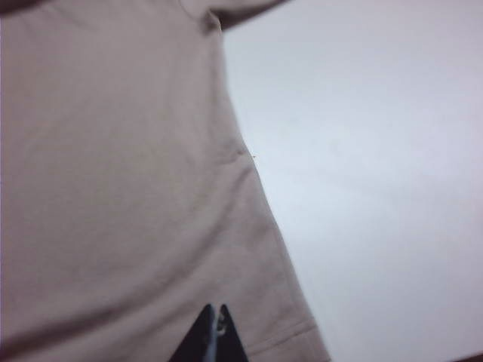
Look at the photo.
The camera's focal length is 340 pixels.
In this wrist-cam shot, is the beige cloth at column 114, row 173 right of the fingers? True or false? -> False.
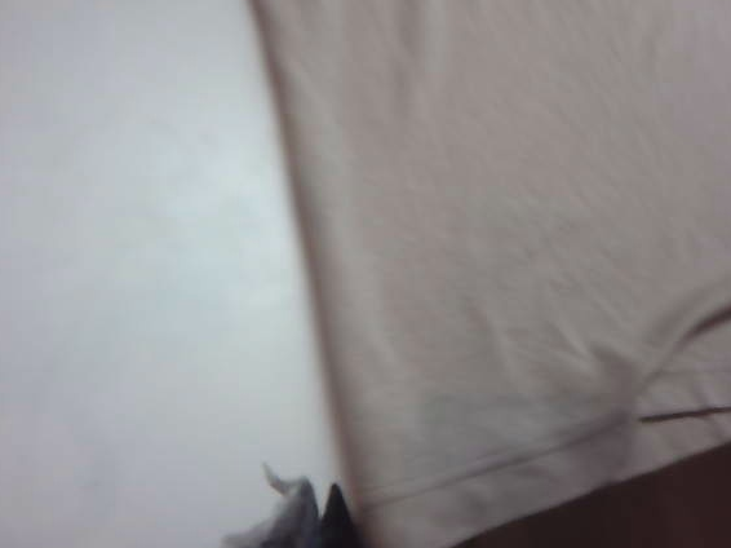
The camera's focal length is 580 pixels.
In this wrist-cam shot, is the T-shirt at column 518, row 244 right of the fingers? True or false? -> True.
